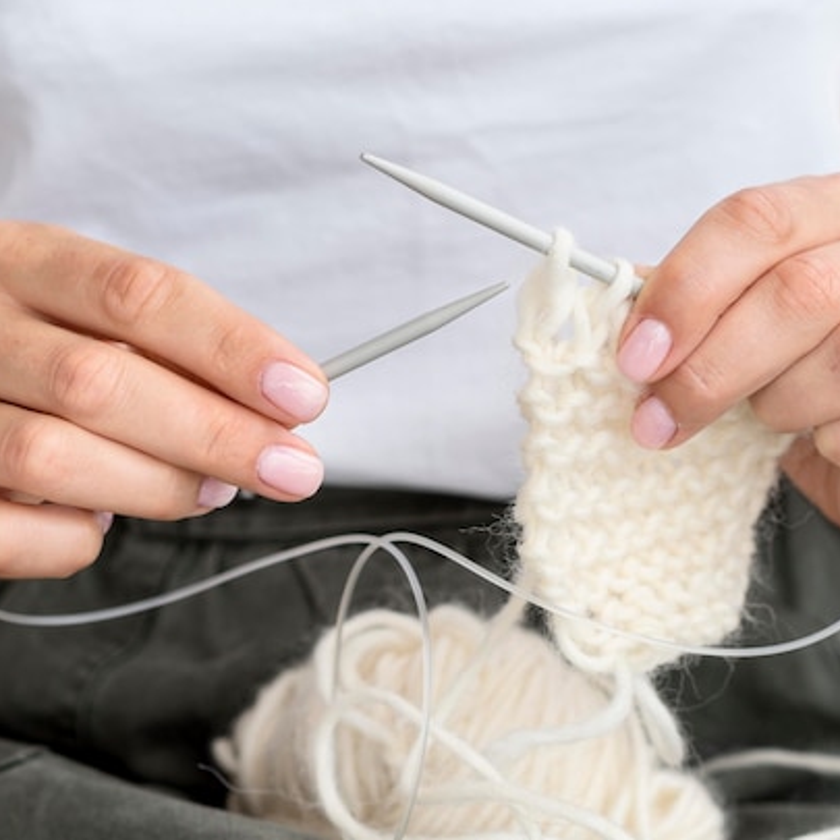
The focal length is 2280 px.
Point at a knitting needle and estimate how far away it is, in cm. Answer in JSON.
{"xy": [496, 218], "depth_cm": 50.4}
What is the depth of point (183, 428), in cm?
50.9
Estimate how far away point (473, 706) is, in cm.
55.2
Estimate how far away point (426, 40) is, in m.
0.622
